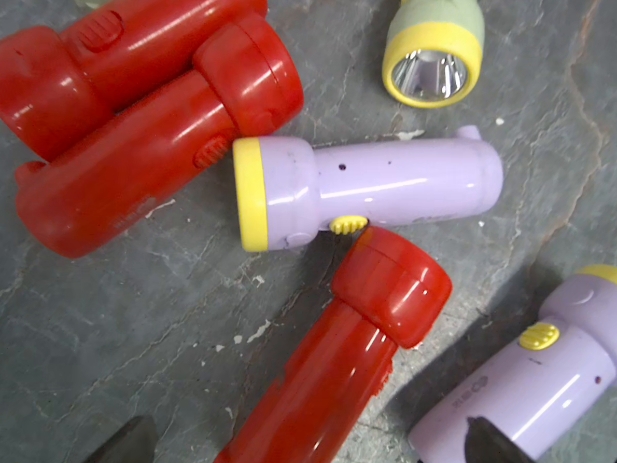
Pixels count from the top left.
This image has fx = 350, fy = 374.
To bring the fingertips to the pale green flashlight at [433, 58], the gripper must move six centimetres right, eight centimetres up and eleven centimetres forward.
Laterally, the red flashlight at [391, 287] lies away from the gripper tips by three centimetres right.
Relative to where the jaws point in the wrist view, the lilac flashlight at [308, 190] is four centimetres up.
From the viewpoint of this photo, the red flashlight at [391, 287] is fourteen centimetres away.
